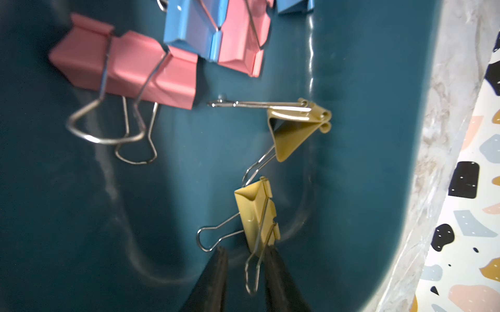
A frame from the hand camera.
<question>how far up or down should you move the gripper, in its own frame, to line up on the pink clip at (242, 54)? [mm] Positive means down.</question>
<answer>-91</answer>
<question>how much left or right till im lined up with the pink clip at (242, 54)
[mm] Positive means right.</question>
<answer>-3</answer>
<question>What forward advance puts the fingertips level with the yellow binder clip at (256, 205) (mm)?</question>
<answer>24</answer>
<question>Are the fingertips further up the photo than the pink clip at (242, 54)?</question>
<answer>no</answer>
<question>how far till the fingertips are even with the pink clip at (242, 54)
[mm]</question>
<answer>39</answer>
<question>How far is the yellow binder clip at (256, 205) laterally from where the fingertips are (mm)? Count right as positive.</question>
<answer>5</answer>
